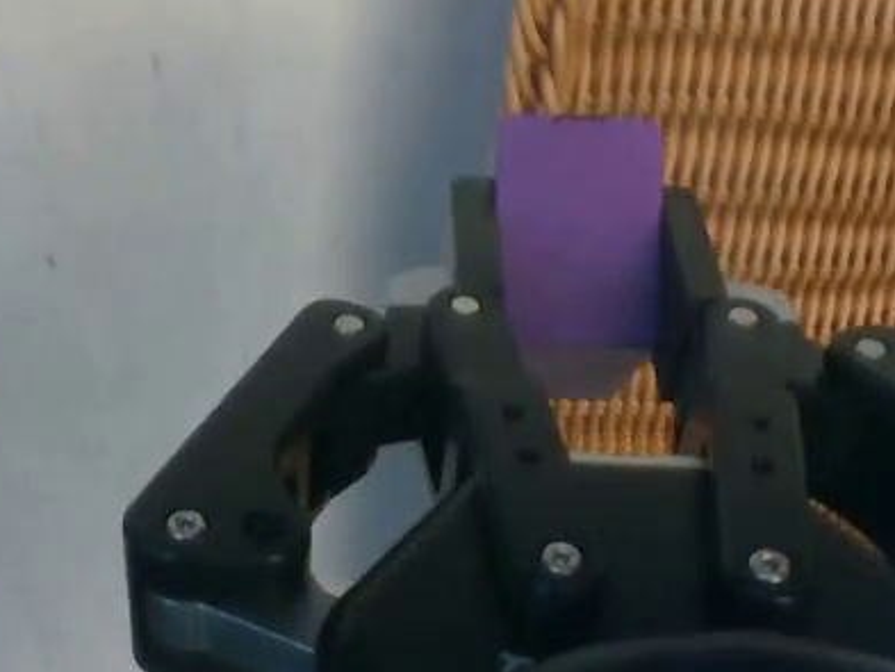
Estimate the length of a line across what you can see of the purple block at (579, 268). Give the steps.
True size ≈ 3.8 cm
Edges: (579, 119), (579, 354)
Apparent size = 354 - 119 = 235 px
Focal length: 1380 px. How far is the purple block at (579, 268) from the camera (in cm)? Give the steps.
Distance = focal length * true size / apparent size = 1380 * 3.8 / 235 = 22.3 cm
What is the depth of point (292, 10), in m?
0.376
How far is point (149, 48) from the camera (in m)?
0.378
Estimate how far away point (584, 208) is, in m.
0.213
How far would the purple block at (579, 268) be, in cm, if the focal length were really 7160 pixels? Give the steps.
Distance = focal length * true size / apparent size = 7160 * 3.8 / 235 = 115.8 cm
